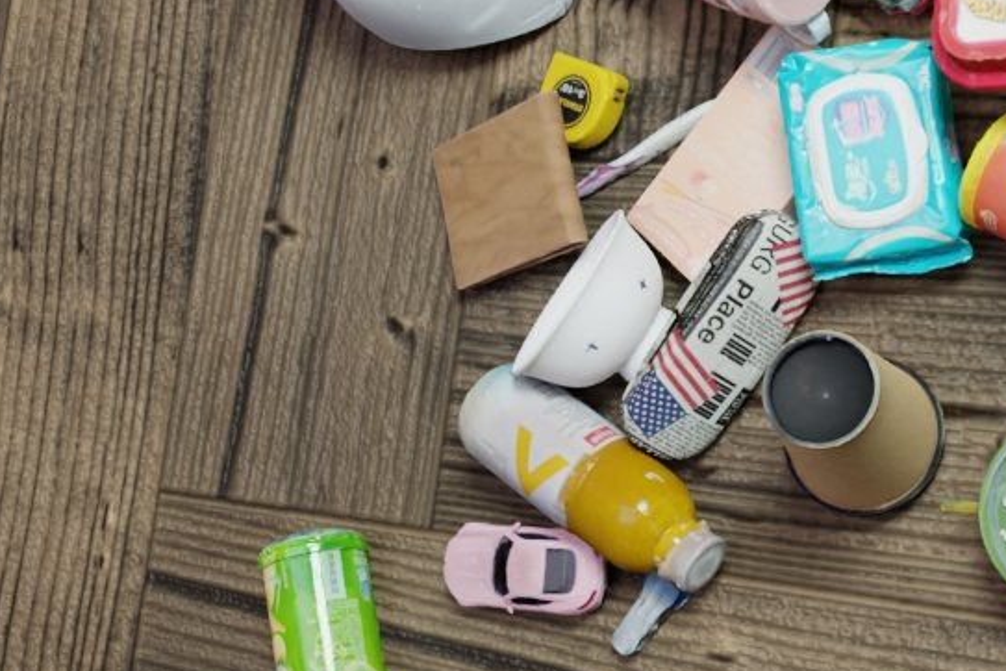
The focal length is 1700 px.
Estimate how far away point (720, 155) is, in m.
1.01
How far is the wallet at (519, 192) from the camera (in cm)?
109.0
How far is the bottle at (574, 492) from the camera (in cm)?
102.3
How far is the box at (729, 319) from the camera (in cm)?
100.0
